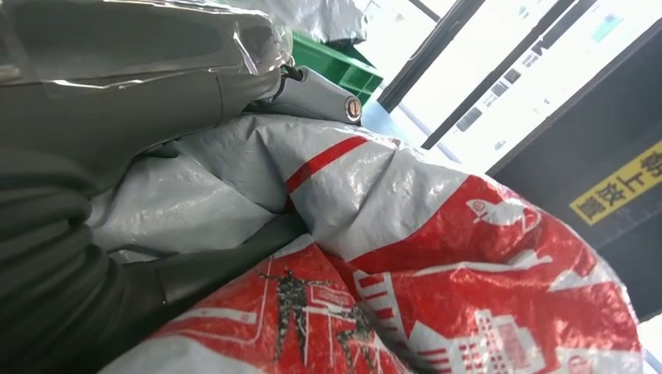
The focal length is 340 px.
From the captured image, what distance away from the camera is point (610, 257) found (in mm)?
243
